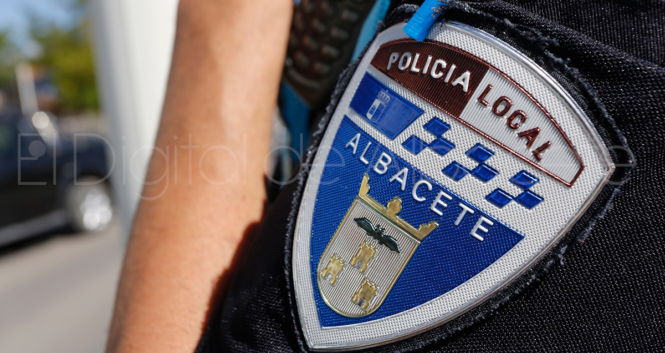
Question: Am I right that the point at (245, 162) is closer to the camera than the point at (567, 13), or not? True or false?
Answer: false

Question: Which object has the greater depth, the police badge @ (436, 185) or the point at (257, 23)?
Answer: the point at (257, 23)

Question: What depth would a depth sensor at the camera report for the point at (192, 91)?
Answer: 21.3 centimetres

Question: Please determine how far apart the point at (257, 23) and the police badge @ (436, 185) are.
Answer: 9.3 centimetres

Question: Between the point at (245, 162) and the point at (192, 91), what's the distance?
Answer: 3.0 centimetres

